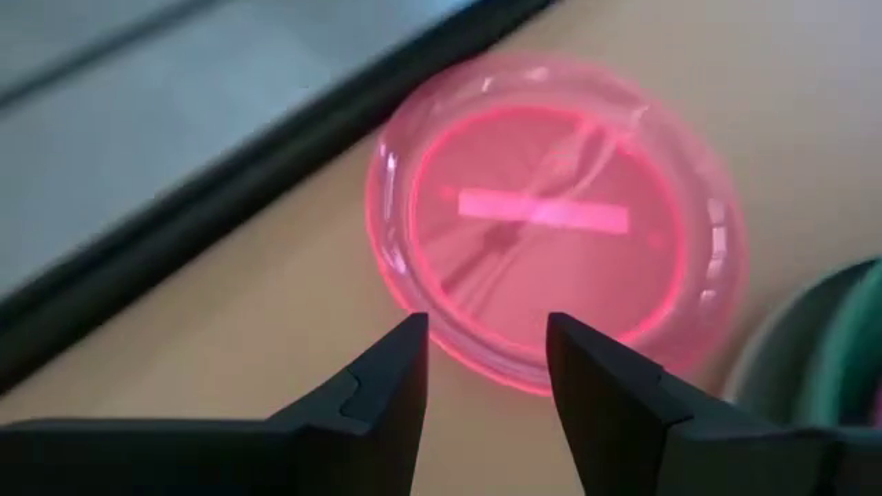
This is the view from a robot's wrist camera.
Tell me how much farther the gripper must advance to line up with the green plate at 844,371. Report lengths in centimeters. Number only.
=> 3.2
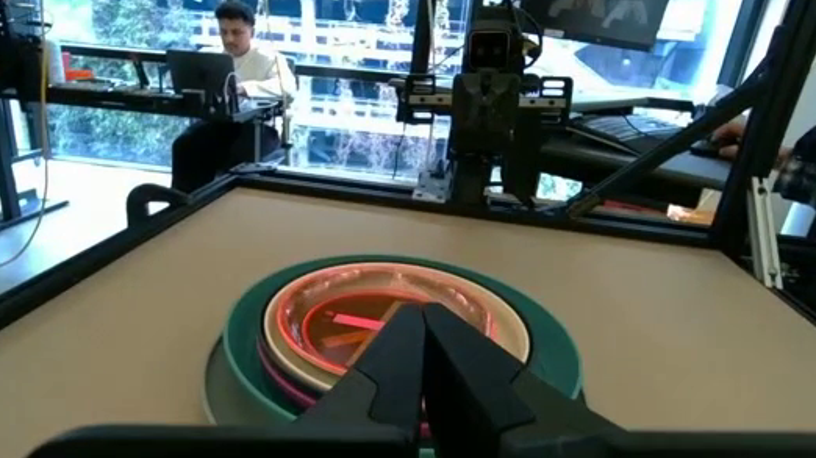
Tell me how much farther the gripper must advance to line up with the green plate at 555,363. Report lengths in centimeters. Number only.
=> 19.8
